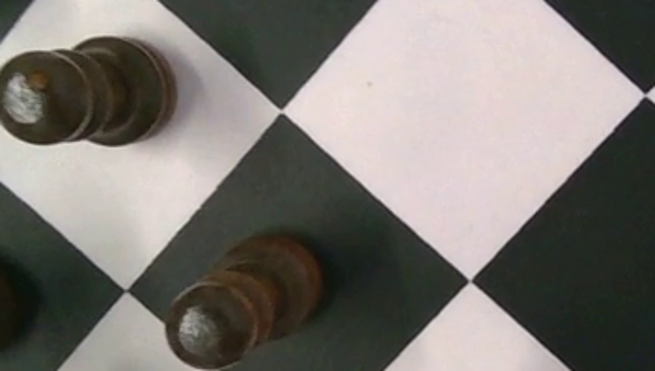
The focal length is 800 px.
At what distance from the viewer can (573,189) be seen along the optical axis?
0.11 metres

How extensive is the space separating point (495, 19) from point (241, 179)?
0.04 meters

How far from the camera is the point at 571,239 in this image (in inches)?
4.44

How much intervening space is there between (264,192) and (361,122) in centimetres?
1.8

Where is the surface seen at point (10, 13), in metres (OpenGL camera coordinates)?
(-0.045, 0.025, -0.129)

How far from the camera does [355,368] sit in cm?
12.2

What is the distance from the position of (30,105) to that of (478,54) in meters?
0.06

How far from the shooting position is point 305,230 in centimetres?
12.2

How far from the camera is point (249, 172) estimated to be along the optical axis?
0.12 metres

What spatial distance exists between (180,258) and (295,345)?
0.02 metres

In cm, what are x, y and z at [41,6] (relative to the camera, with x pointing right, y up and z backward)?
(-4.0, 2.6, -12.7)

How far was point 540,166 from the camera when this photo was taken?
4.44 inches

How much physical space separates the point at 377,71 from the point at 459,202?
2.2 centimetres

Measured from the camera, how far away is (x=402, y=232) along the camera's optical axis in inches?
4.66

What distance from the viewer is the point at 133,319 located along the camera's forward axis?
5.11 inches

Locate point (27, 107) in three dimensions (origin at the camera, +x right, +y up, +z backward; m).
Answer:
(-0.034, 0.009, -0.101)

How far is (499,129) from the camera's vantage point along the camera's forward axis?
0.373 feet

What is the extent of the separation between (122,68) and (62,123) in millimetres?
16
